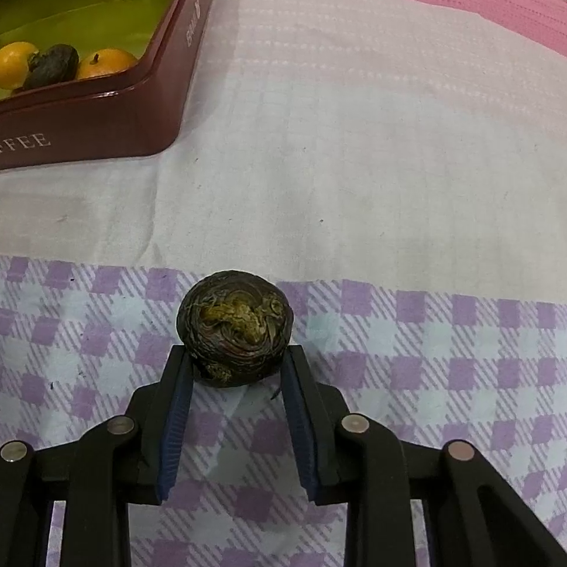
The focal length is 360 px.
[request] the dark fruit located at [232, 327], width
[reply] 3.5 centimetres
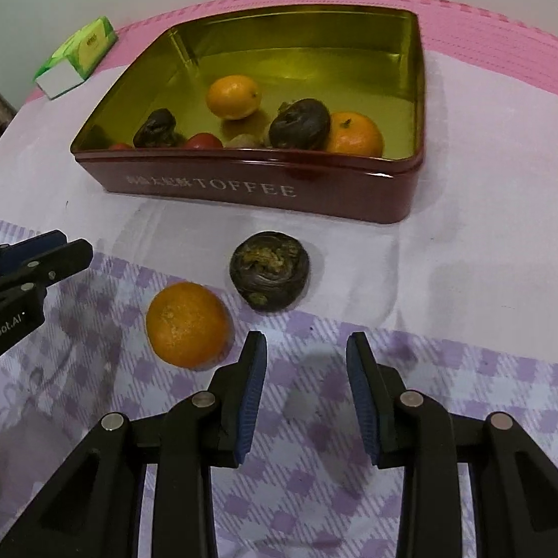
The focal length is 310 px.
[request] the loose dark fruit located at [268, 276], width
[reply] 3.8 centimetres
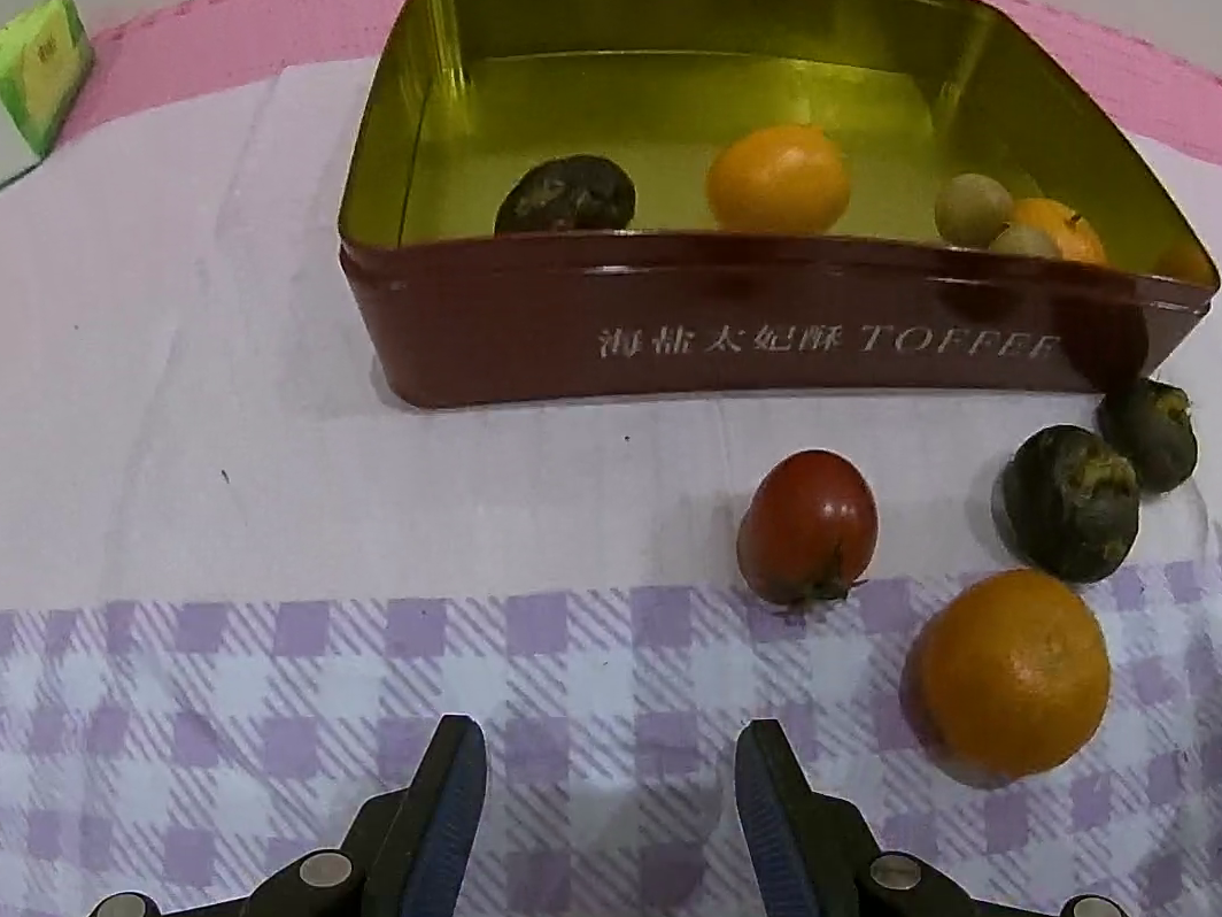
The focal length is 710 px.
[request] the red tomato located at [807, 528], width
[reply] 2.7 centimetres
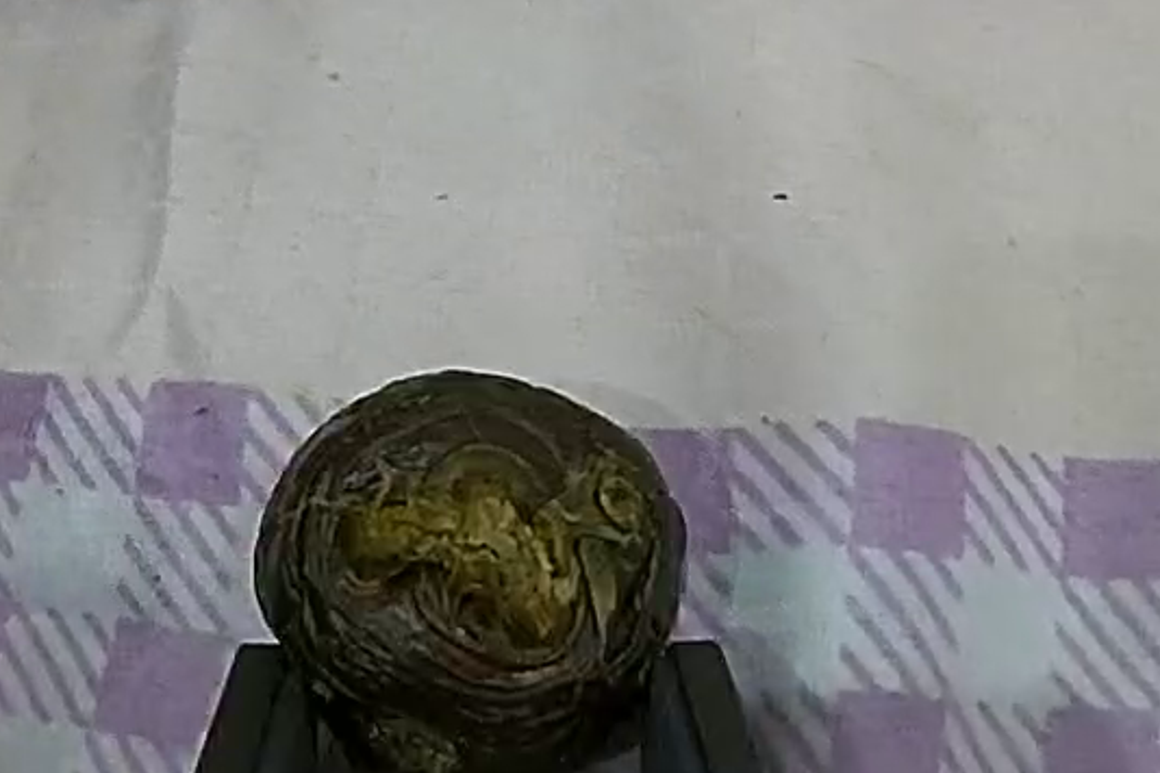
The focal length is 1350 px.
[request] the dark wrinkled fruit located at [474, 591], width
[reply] 3.6 centimetres
